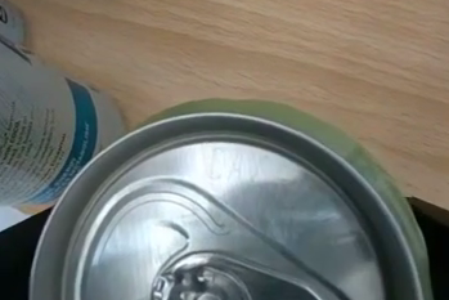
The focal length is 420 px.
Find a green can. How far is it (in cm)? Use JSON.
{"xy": [228, 254], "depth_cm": 6.8}
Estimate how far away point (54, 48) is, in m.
0.21
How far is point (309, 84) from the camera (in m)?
0.18
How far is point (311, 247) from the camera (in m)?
0.07
